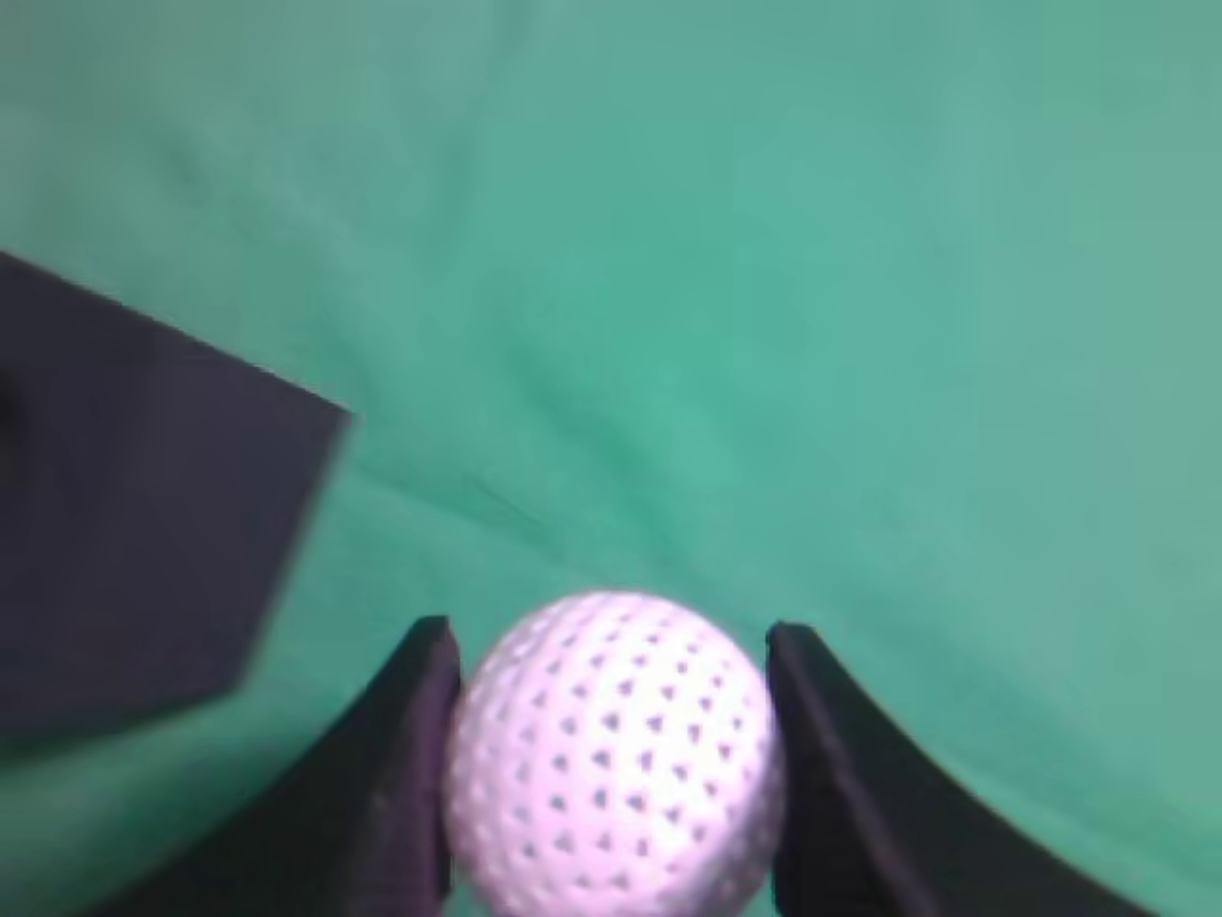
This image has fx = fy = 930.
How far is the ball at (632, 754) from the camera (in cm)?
9.7
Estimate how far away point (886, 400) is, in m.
0.238
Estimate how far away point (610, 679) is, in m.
0.099
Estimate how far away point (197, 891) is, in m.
0.065
